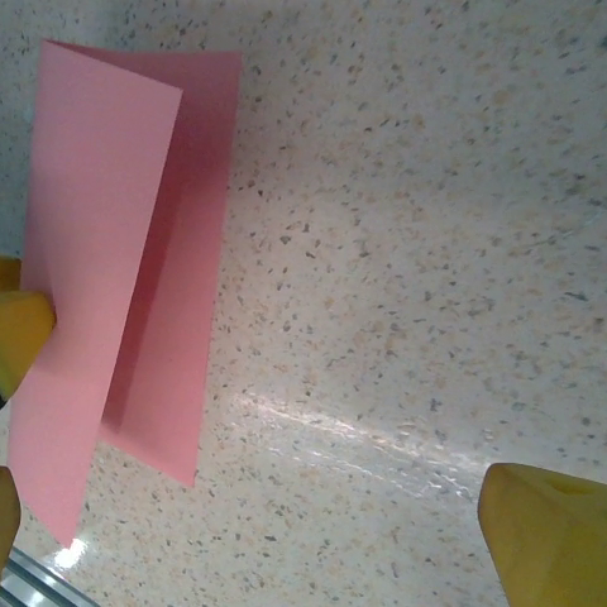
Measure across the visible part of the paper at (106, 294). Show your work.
Actual size ≈ 8.0 cm
Edge pixels: (21, 286), (212, 305)
Size in pixels = √((212 - 21)² + (305 - 286)²) = 192 px
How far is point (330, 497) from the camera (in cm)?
19.8
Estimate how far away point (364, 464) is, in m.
0.188
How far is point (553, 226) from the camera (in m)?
0.144
